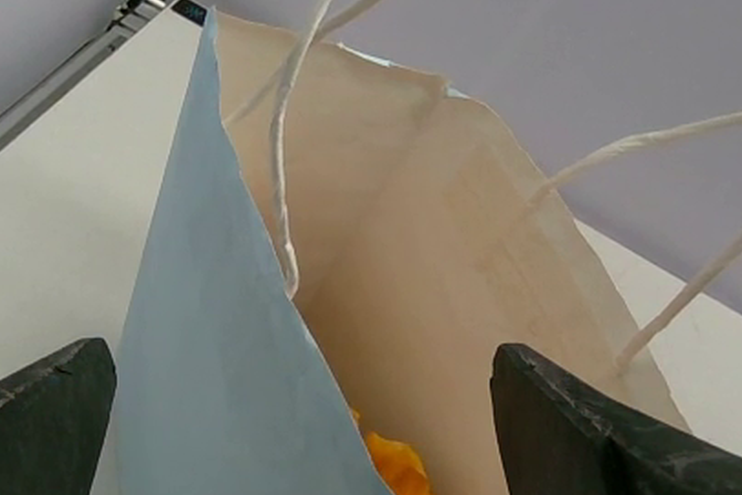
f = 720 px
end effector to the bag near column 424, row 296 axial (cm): 13
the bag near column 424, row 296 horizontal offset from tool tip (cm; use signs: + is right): 5
